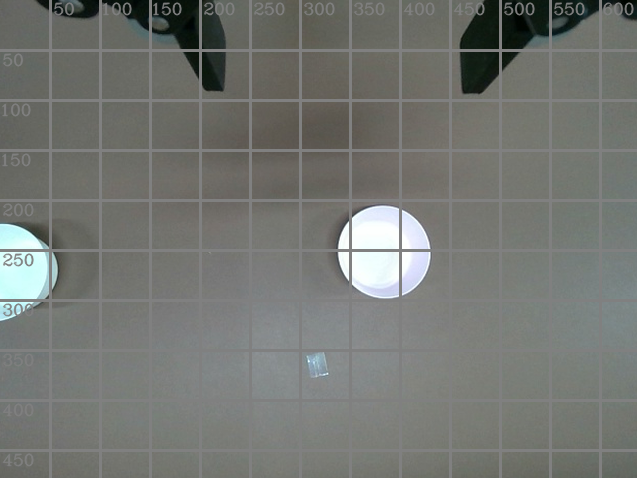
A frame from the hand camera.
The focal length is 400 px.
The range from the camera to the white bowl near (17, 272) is 51.8 cm.
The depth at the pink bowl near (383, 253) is 55.6 cm.
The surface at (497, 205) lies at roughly 57.5 cm from the camera.
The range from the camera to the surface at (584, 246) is 57.5 cm.
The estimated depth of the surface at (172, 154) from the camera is 55.6 cm.
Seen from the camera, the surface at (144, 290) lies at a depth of 53.2 cm.
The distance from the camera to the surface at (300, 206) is 55.9 cm.
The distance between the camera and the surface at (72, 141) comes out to 55.0 cm.
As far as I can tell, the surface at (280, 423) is 52.0 cm from the camera.
